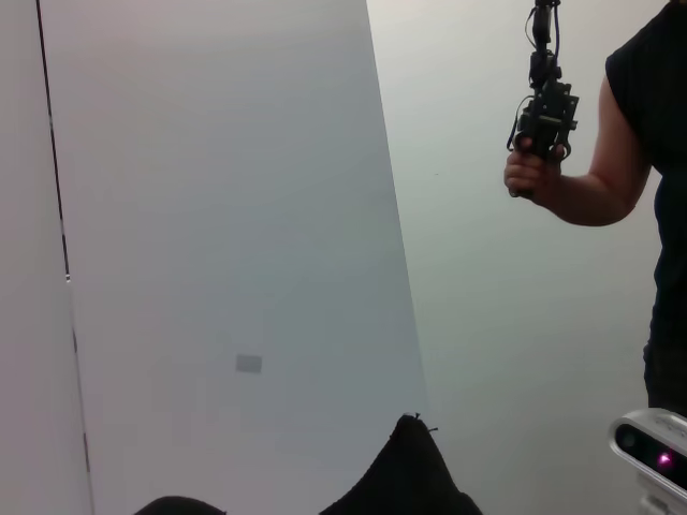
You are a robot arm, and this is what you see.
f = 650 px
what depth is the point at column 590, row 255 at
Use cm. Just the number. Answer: 196.0
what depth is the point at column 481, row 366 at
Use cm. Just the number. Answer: 195.1
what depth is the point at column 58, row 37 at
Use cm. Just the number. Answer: 83.4
